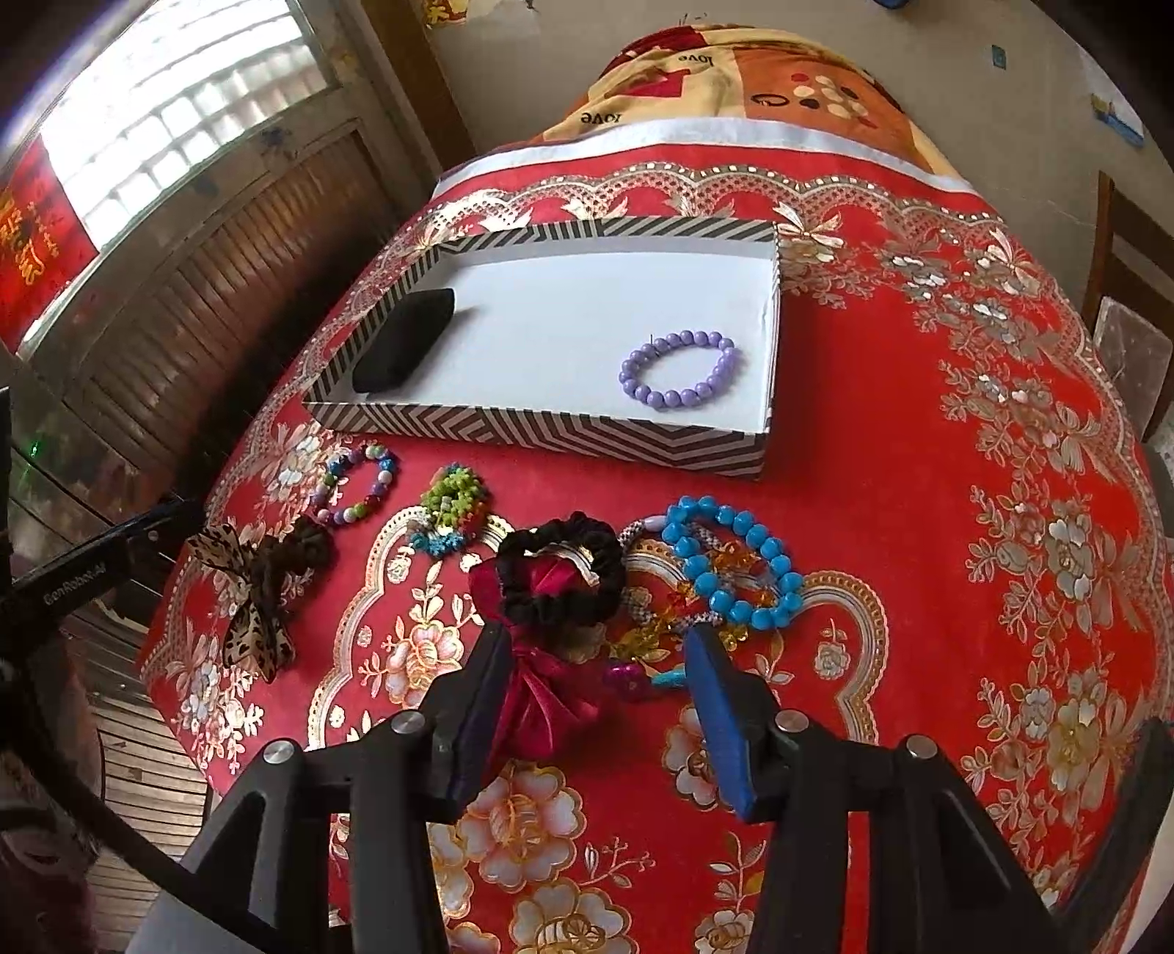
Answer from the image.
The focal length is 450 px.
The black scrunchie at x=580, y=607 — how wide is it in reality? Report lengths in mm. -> 55mm or so.
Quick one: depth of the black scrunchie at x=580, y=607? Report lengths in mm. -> Estimated at 178mm.
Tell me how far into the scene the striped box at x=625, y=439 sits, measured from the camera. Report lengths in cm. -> About 21.6cm.
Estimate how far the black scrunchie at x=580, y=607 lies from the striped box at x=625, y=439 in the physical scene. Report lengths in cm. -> Straight line: 8.6cm.
